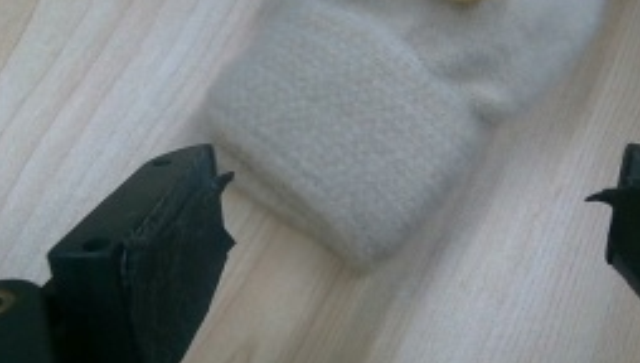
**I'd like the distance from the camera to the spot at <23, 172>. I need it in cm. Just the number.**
18.2

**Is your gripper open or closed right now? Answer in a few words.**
It's open.

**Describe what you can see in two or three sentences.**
A soft, light beige or grey knitted item lies on a pale surface with wood grain, running out of view at the top. My two black gripper jaws are spread apart at the left and right edges of the view. A small yellowish patch shows at the top edge, but I can't tell what it is.

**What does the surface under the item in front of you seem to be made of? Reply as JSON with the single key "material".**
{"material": "wood or wood-look laminate"}

